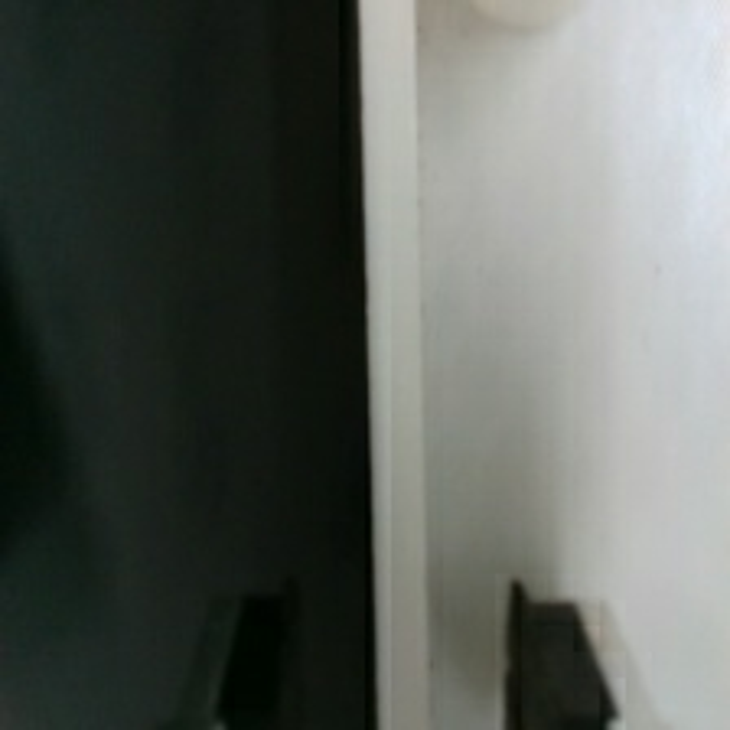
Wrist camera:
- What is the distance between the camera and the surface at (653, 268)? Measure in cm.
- I'd say 8.7 centimetres.
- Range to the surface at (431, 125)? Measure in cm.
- 9.0 centimetres.
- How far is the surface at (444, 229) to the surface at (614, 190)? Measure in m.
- Looks like 0.028 metres.
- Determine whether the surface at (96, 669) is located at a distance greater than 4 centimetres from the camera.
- Yes
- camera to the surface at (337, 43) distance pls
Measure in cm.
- About 9.2 centimetres from the camera.
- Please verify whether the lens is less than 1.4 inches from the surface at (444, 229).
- No
